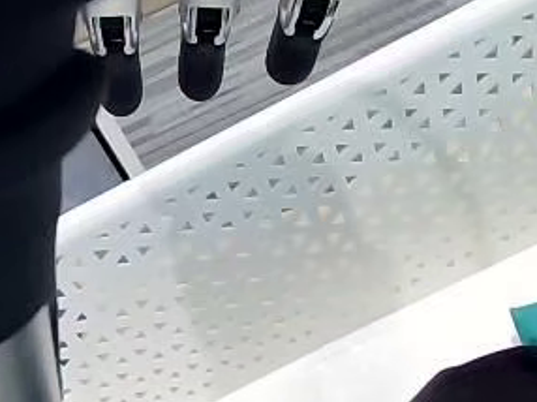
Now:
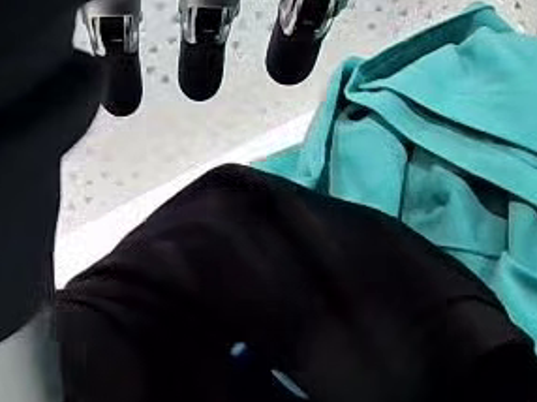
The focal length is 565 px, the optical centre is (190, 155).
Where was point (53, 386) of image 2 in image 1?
on the gripper
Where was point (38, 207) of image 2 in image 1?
on the gripper
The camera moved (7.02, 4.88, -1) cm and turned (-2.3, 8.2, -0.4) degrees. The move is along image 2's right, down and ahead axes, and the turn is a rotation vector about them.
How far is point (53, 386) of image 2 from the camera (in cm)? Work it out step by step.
In image 1: it moves with the camera, so can't triangulate
Depth ≈ 7.2 cm
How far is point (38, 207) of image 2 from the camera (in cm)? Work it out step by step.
In image 1: it moves with the camera, so can't triangulate
Depth ≈ 5.9 cm
